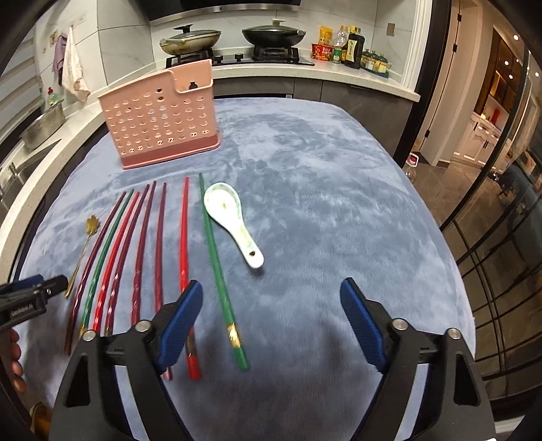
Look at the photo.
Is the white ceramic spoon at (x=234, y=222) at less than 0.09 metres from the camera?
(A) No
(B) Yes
A

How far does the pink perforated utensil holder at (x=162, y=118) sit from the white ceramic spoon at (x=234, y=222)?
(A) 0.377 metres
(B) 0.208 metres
B

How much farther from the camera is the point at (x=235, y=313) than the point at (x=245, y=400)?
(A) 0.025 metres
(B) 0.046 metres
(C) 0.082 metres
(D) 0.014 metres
B

